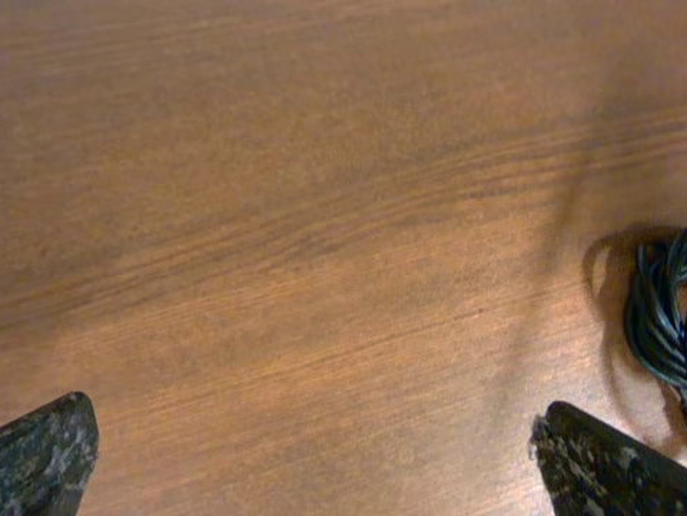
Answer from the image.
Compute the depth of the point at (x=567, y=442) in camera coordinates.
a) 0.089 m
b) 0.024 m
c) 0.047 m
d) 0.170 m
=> a)
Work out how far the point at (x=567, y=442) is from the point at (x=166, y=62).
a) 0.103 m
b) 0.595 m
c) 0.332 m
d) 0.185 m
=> c)
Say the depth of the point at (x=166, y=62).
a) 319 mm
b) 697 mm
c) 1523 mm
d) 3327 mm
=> a)
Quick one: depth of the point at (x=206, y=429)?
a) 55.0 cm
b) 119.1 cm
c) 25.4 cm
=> c)
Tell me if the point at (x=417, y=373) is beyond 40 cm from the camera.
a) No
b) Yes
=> a)
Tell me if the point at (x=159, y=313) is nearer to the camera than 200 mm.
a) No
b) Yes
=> a)
